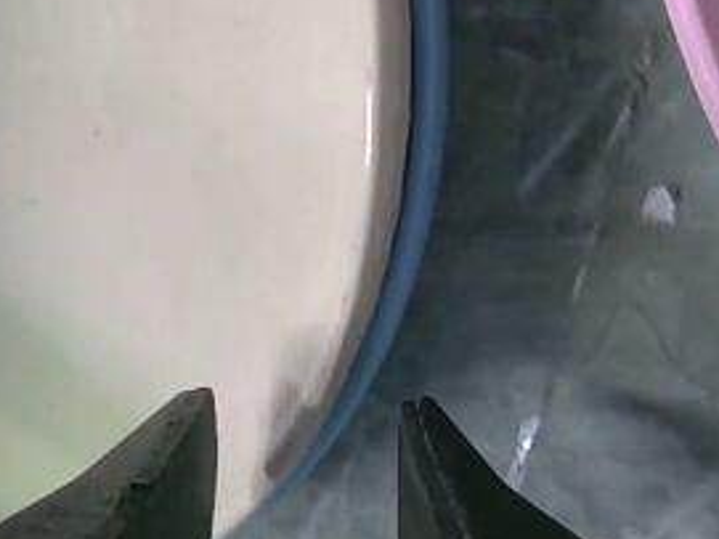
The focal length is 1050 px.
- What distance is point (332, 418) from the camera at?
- 154 mm
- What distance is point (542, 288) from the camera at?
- 171 mm
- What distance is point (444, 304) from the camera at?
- 183 mm
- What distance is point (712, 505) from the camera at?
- 159 mm
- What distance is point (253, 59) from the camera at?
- 142 mm
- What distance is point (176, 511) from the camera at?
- 119 mm
